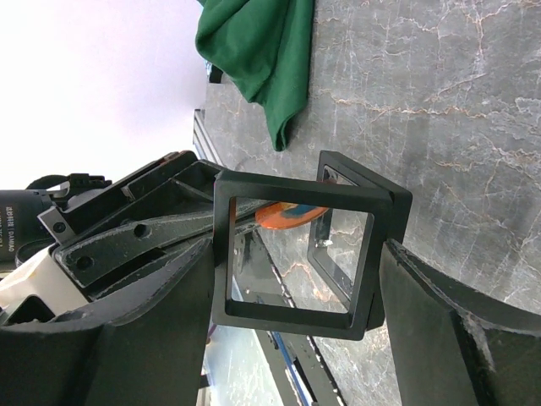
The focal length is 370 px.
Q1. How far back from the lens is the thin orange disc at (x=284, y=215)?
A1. Roughly 162mm.

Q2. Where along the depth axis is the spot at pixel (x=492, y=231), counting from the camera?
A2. Roughly 154mm.

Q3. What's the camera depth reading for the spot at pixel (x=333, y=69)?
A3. Roughly 268mm.

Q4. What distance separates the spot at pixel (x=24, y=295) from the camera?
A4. Roughly 207mm.

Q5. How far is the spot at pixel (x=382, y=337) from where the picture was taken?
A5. Roughly 232mm.

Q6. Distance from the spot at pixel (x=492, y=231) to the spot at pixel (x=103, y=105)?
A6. Roughly 721mm.

